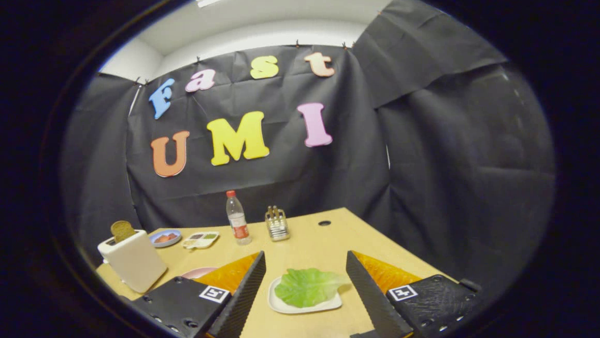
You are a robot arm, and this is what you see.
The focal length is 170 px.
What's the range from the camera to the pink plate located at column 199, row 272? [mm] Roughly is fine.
307 millimeters
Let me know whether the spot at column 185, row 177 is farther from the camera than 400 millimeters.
Yes
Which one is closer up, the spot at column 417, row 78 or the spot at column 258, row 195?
The spot at column 417, row 78
